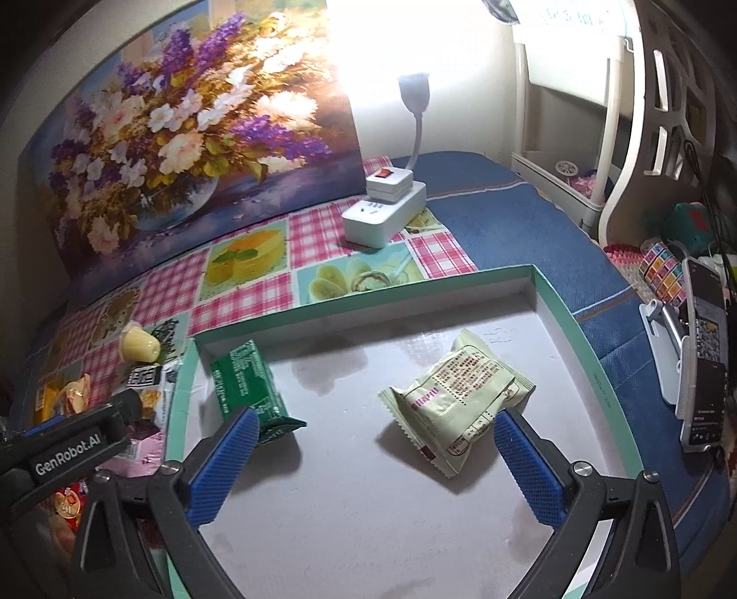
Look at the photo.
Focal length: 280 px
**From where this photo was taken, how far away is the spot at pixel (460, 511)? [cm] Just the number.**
12.8

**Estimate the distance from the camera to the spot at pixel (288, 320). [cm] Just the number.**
20.4

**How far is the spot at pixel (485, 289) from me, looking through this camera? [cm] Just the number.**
20.8

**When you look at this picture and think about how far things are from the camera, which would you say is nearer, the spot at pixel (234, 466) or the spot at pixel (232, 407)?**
spot at pixel (234, 466)

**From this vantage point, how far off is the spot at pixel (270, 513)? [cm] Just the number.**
13.8

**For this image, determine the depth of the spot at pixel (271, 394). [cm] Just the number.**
16.2

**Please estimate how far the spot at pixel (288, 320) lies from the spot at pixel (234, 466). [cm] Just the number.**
13.4

